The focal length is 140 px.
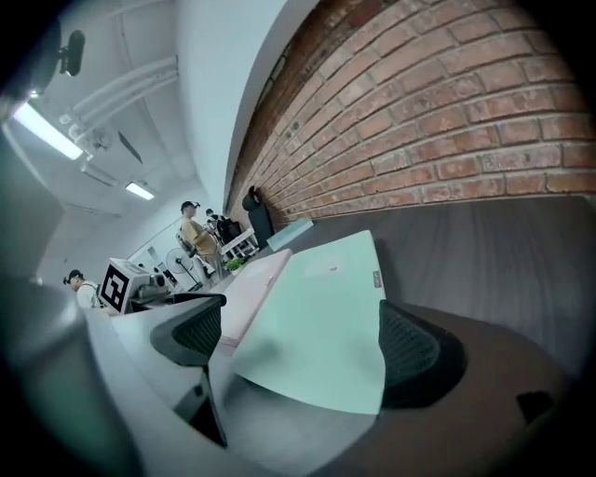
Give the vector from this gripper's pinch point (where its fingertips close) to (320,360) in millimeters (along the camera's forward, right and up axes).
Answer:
(19, 32, -88)

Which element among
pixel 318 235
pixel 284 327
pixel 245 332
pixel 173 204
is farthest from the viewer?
pixel 173 204

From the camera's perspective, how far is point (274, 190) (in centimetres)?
98.4

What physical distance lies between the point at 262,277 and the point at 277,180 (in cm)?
67.3

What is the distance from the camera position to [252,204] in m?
1.14

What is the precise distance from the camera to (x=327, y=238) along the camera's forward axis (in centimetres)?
49.9

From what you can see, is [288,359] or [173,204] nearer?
[288,359]

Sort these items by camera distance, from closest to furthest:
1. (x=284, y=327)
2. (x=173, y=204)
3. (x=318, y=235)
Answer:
(x=284, y=327), (x=318, y=235), (x=173, y=204)

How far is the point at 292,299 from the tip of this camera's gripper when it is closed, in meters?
0.16

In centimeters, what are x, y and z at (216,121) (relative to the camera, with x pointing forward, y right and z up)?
(70.6, -54.4, 74.7)

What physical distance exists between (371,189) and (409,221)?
185 millimetres

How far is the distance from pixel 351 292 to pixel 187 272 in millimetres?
5270

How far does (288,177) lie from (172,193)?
485.0 centimetres

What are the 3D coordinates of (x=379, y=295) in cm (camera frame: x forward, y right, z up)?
(16.0, 10.5, -8.0)

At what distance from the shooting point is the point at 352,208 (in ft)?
1.86

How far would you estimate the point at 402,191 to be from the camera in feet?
1.21

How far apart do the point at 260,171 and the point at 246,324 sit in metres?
0.99

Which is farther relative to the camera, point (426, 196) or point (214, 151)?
point (214, 151)

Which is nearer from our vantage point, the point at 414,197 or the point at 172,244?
the point at 414,197

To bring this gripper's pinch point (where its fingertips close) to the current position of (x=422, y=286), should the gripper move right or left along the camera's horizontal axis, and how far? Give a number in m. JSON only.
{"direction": "right", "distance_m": 0.199}

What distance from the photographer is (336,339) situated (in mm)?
139

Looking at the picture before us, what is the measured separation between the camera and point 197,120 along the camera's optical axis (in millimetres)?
958

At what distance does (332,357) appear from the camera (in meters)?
0.12

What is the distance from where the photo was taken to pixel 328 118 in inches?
15.78

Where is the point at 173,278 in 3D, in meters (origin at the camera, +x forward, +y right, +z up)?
(3.627, -4.117, -1.450)

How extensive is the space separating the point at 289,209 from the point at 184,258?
15.011ft

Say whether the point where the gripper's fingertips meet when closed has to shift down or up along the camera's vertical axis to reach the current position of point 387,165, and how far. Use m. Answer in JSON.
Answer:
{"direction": "up", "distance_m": 0.262}
